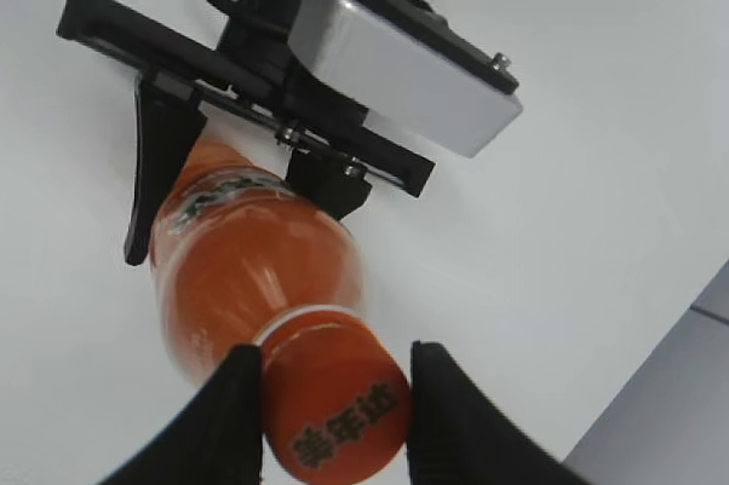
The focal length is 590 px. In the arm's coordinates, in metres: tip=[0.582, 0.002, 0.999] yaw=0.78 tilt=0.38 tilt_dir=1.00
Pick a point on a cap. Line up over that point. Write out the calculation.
Cap: at (334, 416)
Where the gripper would land: (338, 392)
Error right in the picture ≈ -0.005 m
Error up in the picture ≈ 0.002 m
Picture right, in the arm's axes = (cos(yaw), sin(yaw)) = (cos(0.78), sin(0.78)) = (0.711, 0.703)
Picture up, in the arm's axes = (-sin(yaw), cos(yaw)) = (-0.703, 0.711)
Move = error right · picture right + error up · picture up = -0.005 · (0.711, 0.703) + 0.002 · (-0.703, 0.711) = (-0.005, -0.002) m
Target = tip + move = (0.582, 0.002) + (-0.005, -0.002) = (0.577, 0.000) m
Length of the move = √((-0.005)² + (-0.002)²) = 0.005 m
Lined up already (within 0.02 m)? 0.005 < 0.02, so yes
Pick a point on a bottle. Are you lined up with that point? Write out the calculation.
Bottle: at (252, 266)
Where the gripper would land: (338, 392)
Error right in the picture ≈ -0.008 m
Error up in the picture ≈ 0.016 m
Picture right, in the arm's axes = (cos(yaw), sin(yaw)) = (cos(0.78), sin(0.78)) = (0.711, 0.703)
Picture up, in the arm's axes = (-sin(yaw), cos(yaw)) = (-0.703, 0.711)
Move = error right · picture right + error up · picture up = -0.008 · (0.711, 0.703) + 0.016 · (-0.703, 0.711) = (-0.017, 0.006) m
Target = tip + move = (0.582, 0.002) + (-0.017, 0.006) = (0.565, 0.008) m
Length of the move = √((-0.017)² + 0.006²) = 0.018 m
Lined up (within 0.02 m)? 0.018 < 0.02, so yes
